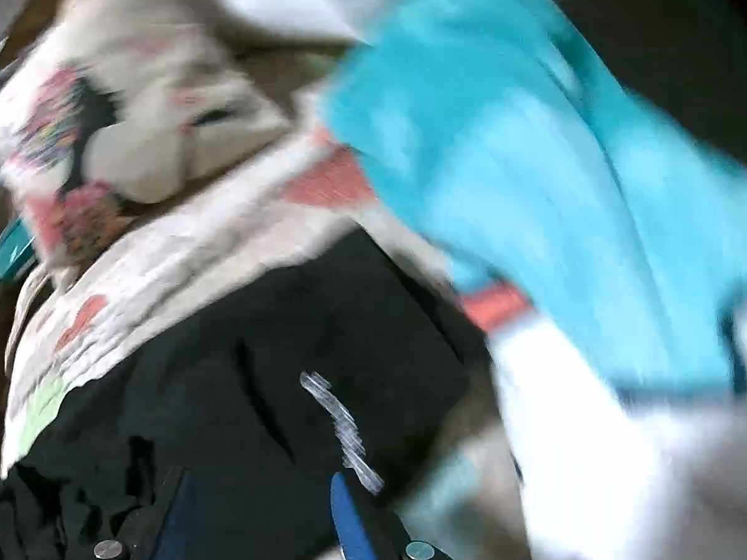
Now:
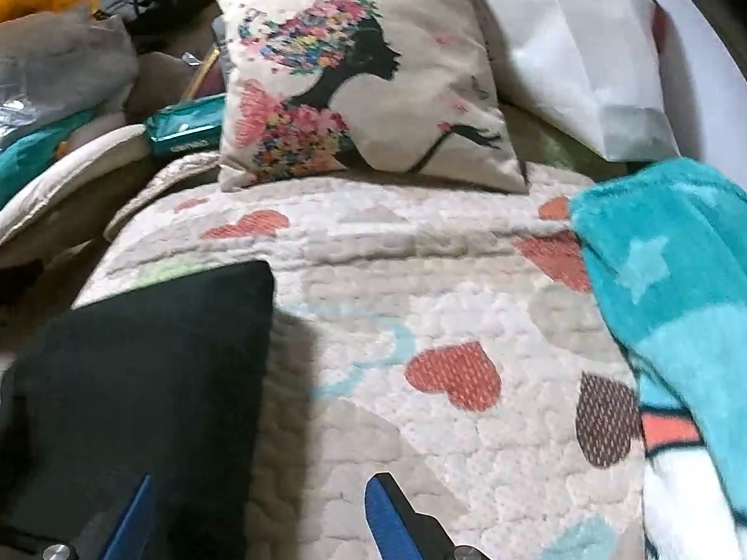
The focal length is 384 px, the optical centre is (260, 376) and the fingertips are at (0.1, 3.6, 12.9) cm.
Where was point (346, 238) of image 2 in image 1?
[140, 293]
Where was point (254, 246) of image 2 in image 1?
[84, 342]
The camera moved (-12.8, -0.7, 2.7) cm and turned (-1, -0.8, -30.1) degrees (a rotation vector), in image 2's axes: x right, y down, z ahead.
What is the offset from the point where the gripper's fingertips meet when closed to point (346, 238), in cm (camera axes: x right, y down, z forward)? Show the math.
Match in image 1: (140, 293)
Lens distortion: too large to triangulate
Depth by eye ≈ 31.2 cm
Right of the camera ≈ 7.5 cm
Down from the camera ≈ -12.0 cm
From the fingertips = (right, down, depth) - fingertips = (7.5, -12.0, 31.2) - (0.1, 3.6, 12.9) = (7.4, -15.6, 18.3) cm
Between the fingers? no
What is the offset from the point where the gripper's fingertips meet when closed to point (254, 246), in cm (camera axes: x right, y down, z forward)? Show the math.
Match in image 1: (84, 342)
Lens distortion: too large to triangulate
Depth by eye ≈ 33.9 cm
Right of the camera ≈ -0.5 cm
Down from the camera ≈ -11.9 cm
From the fingertips = (right, down, depth) - fingertips = (-0.5, -11.9, 33.9) - (0.1, 3.6, 12.9) = (-0.6, -15.5, 21.0) cm
Between the fingers? no
